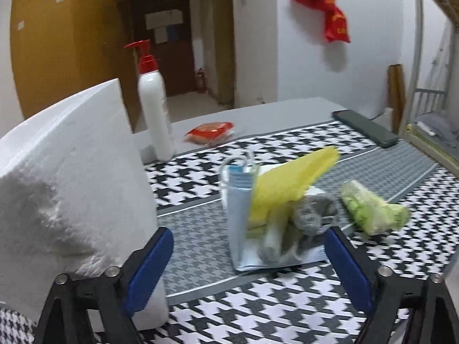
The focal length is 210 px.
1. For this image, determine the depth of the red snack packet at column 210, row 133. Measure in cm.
Close to 35.3 centimeters.
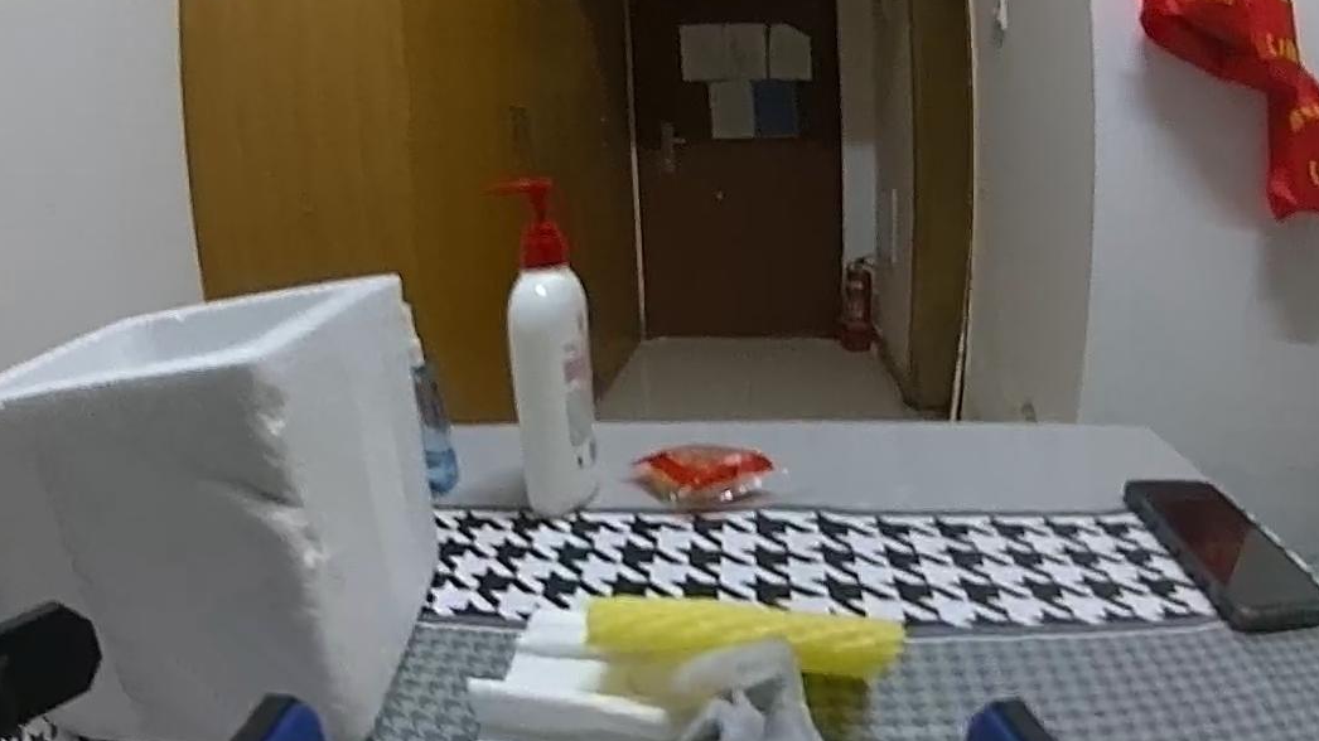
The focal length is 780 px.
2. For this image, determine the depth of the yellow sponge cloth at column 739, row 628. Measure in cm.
Close to 26.0 centimeters.
